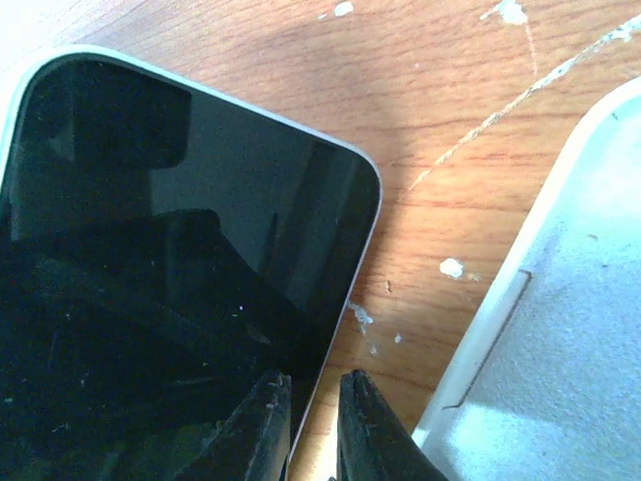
- the point at <38, 142> depth estimate: 6.2 cm
- the point at <92, 358> depth estimate: 7.4 cm
- the point at <344, 244> depth estimate: 9.9 cm
